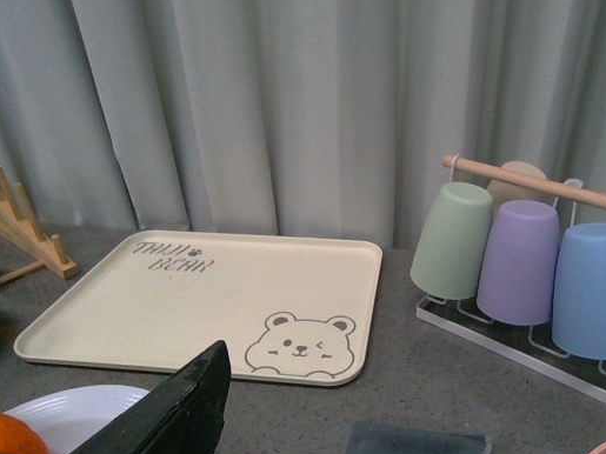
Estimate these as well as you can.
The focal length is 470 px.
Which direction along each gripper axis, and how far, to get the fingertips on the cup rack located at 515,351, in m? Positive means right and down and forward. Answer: [0.138, 0.267, 0.293]
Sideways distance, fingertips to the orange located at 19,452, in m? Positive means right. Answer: -0.265
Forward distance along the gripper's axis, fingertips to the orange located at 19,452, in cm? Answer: 14.0
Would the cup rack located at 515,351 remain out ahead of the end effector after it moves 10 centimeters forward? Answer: Yes.
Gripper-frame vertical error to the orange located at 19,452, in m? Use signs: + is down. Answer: 0.226
